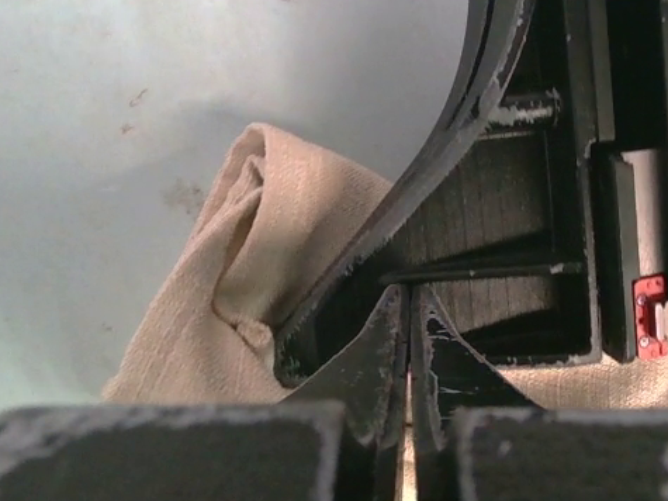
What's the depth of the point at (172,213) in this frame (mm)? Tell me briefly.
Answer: From the lens, the point at (172,213) is about 170 mm away.
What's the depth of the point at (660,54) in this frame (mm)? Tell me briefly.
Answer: From the lens, the point at (660,54) is about 118 mm away.
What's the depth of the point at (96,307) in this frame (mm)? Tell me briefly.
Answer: From the lens, the point at (96,307) is about 161 mm away.
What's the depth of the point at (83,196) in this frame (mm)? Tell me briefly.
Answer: From the lens, the point at (83,196) is about 162 mm away.
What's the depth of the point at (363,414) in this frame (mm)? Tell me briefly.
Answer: From the lens, the point at (363,414) is about 76 mm away.
